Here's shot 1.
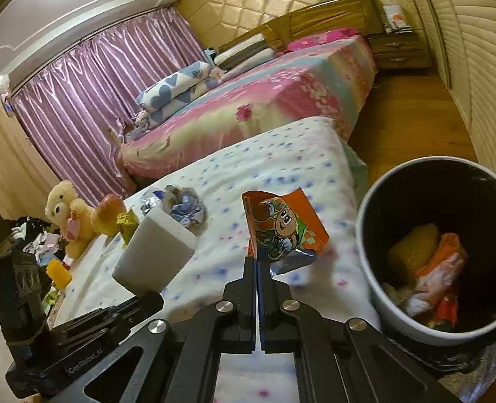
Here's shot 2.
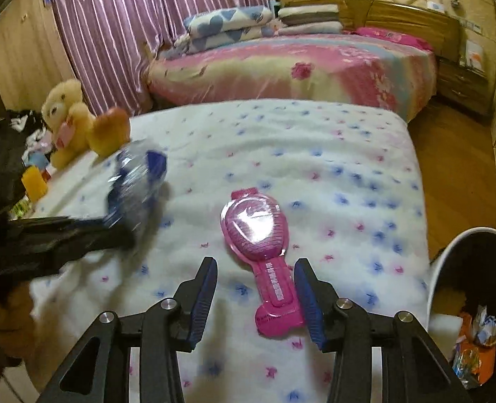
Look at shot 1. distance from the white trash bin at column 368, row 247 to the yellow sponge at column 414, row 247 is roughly 95 millimeters
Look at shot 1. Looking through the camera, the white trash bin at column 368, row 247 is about 160 millimeters away.
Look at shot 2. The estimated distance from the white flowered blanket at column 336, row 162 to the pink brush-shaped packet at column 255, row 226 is 96 millimeters.
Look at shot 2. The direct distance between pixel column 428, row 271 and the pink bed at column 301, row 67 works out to 527 millimeters.
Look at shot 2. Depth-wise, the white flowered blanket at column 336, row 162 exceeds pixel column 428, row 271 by 77 millimeters.
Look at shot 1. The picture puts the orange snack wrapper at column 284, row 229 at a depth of 137 millimeters.
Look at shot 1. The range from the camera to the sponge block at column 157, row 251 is 134 millimeters.
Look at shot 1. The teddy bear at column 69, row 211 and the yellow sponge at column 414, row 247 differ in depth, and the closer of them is the yellow sponge.
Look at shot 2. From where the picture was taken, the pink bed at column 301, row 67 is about 459 millimeters away.
